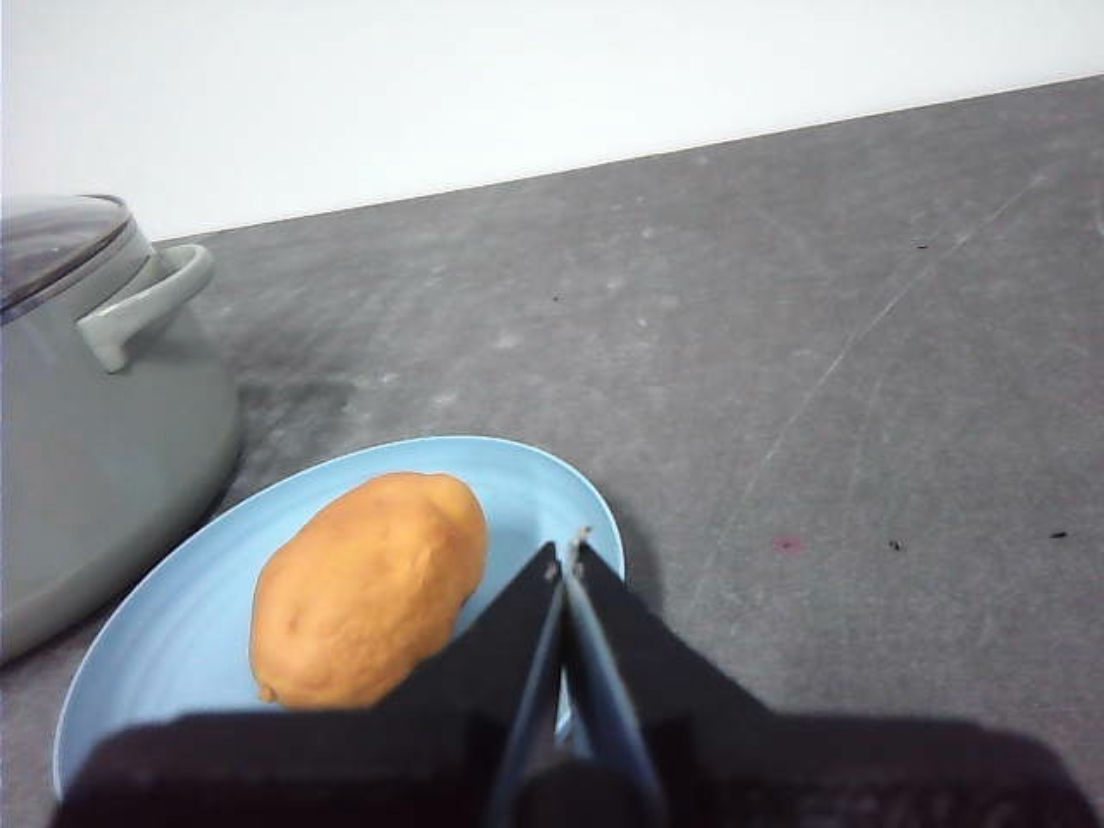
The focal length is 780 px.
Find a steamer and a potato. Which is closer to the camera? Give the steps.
Steamer: at (87, 468), depth ≈ 30.9 cm
Potato: at (366, 589), depth ≈ 24.5 cm
Comparison: 24.5 < 30.9
Closer: potato
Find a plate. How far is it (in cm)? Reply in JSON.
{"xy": [121, 682], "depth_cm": 28.7}
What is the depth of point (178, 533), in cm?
35.6
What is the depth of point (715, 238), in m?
0.533
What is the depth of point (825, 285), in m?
0.444
